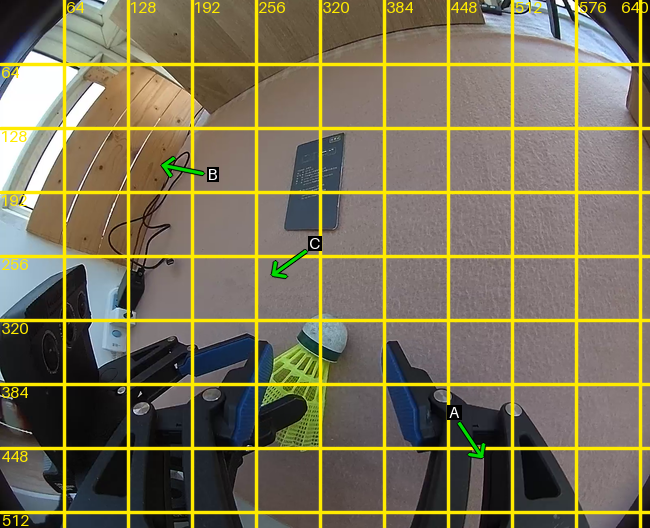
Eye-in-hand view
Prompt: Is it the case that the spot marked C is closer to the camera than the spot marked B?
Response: Yes.

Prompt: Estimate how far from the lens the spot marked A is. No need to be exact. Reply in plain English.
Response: Looks like 9 cm.

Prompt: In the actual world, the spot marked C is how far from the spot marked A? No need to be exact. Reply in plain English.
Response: 19 cm or so.

